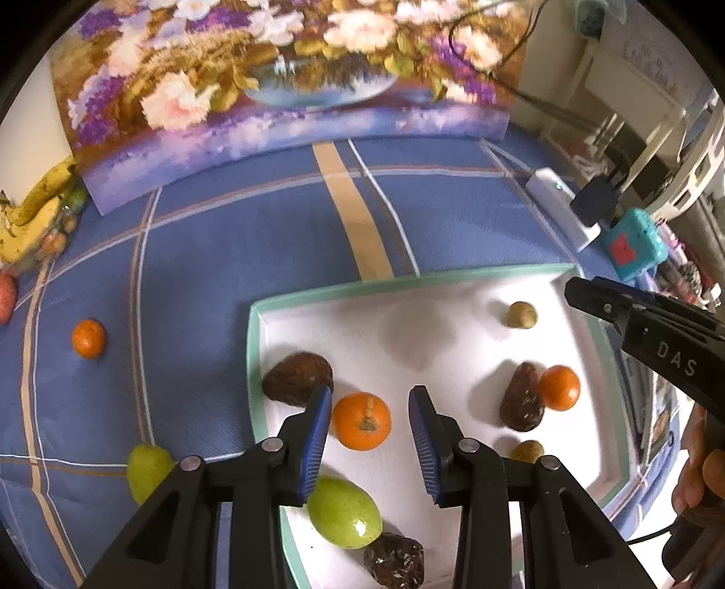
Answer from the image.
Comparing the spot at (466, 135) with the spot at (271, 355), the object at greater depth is the spot at (466, 135).
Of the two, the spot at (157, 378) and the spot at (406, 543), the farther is the spot at (157, 378).
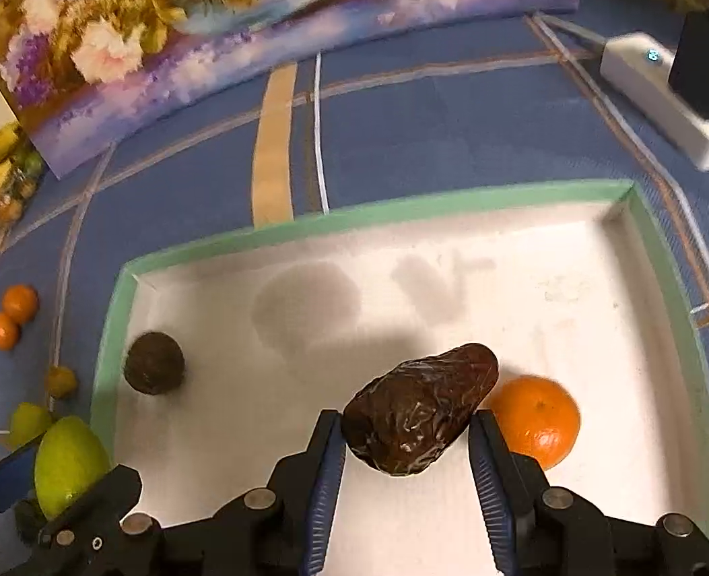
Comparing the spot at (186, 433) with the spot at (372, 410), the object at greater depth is the spot at (186, 433).
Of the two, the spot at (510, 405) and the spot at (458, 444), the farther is the spot at (458, 444).
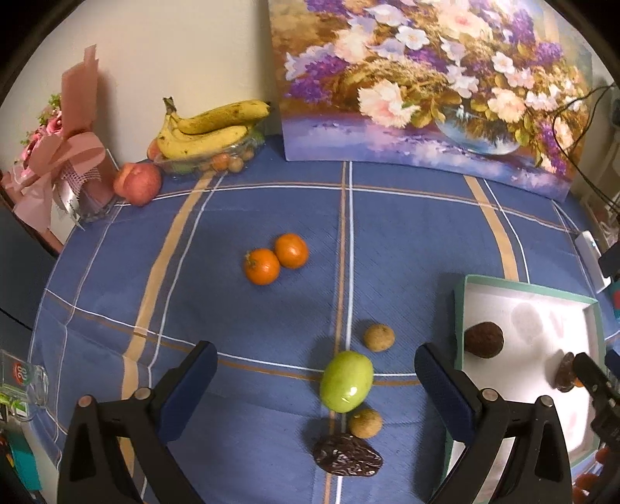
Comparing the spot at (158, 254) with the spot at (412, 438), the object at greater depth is the spot at (158, 254).
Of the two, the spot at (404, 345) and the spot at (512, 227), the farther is the spot at (512, 227).
